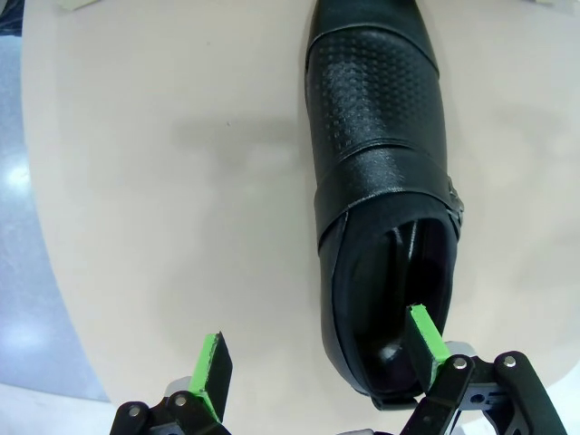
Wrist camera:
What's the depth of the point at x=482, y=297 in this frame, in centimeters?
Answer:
26.3 centimeters
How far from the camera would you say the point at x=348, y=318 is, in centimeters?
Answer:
15.9 centimeters
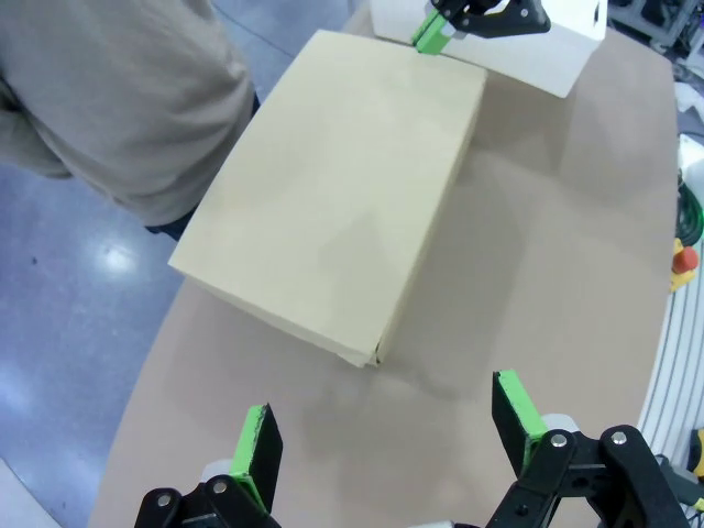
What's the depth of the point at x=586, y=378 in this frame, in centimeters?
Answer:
40.6 centimeters
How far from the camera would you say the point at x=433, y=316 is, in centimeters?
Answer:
44.5 centimeters
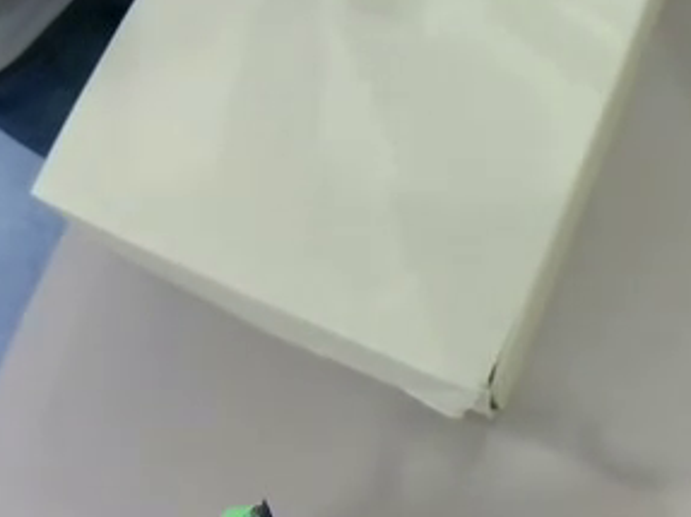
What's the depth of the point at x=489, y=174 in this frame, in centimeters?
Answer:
33.9 centimeters
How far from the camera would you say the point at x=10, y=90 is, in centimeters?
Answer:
69.3 centimeters
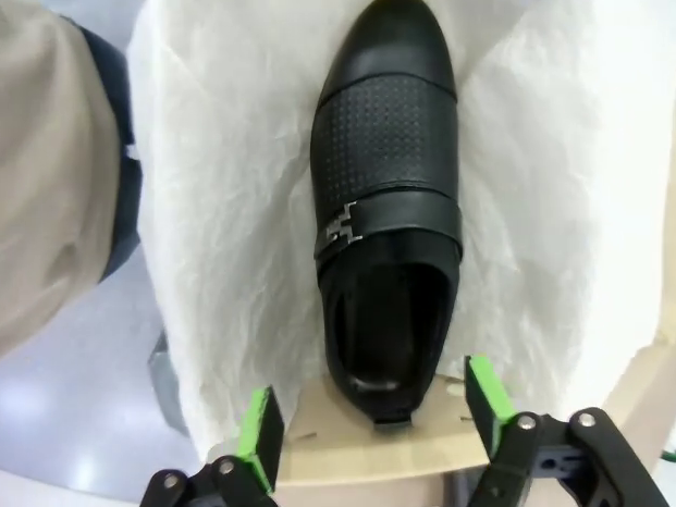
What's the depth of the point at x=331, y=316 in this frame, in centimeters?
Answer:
20.8 centimeters
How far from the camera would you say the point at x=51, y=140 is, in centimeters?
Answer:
23.6 centimeters
